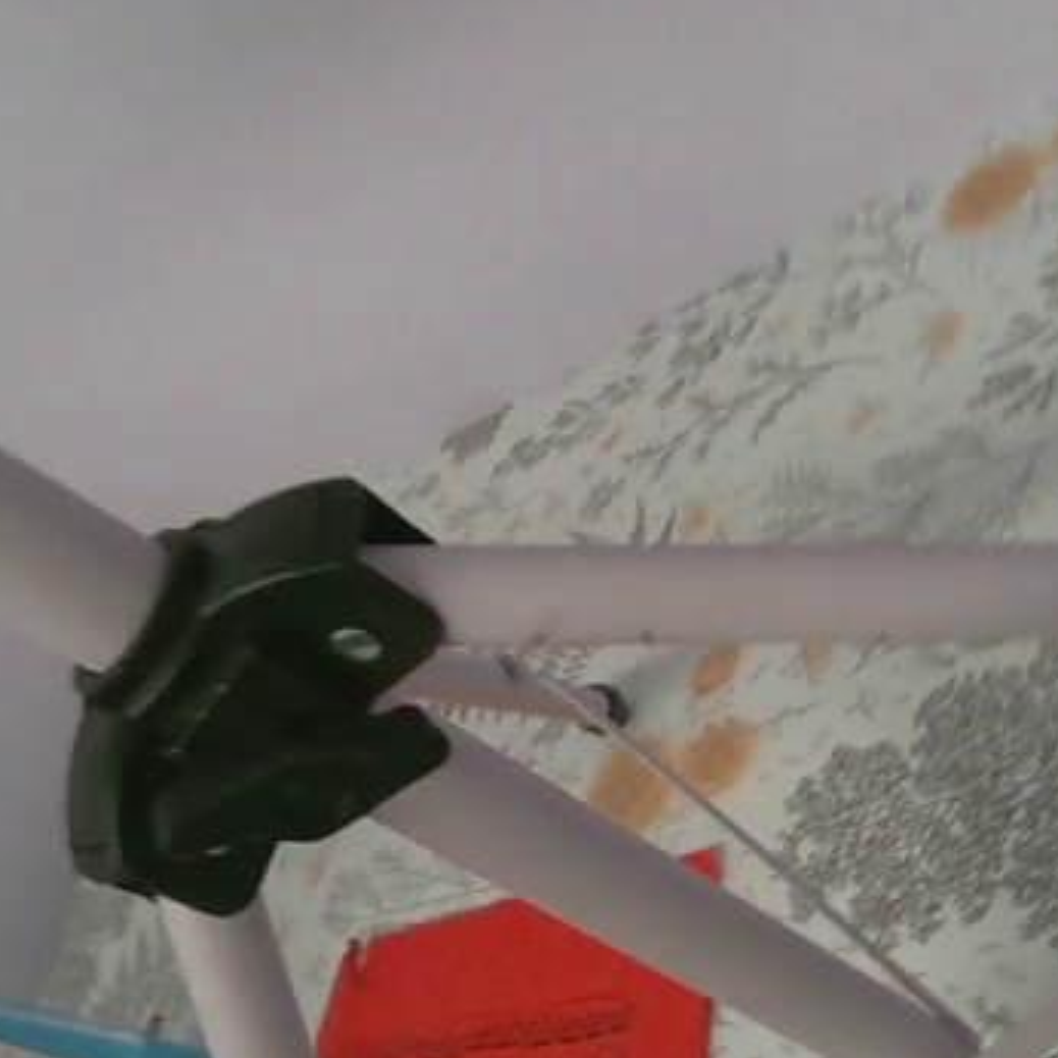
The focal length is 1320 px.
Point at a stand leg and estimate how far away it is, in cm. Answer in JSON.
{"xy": [478, 811], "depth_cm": 20.3}
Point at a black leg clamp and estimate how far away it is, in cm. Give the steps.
Location: (236, 750)
Edge pixels: (244, 510), (262, 876)
Size in pixels = sqrt((262 - 244)^2 + (876 - 510)^2) = 366 px
Physical size: about 4.8 cm
Depth = focal length * physical size / size in pixels = 1320 * 4.8 / 366 = 17.3 cm
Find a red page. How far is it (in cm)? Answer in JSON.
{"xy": [515, 1047], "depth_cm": 45.5}
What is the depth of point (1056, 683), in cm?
36.6
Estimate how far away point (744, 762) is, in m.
0.442
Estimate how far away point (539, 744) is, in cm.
53.2
